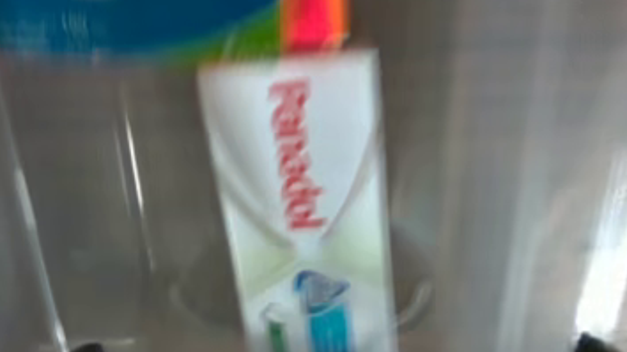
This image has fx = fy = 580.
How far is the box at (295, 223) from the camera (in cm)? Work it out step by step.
Real size ≈ 5.1 cm
Edge pixels: (228, 231), (387, 214)
Size in the image = √((387 - 228)² + (231 - 214)²) = 160 px
Depth = focal length × real size / size in the image = 580 × 5.1 / 160 = 18.5 cm
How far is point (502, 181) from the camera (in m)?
0.209
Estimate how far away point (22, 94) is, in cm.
19.8
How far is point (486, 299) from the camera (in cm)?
22.8
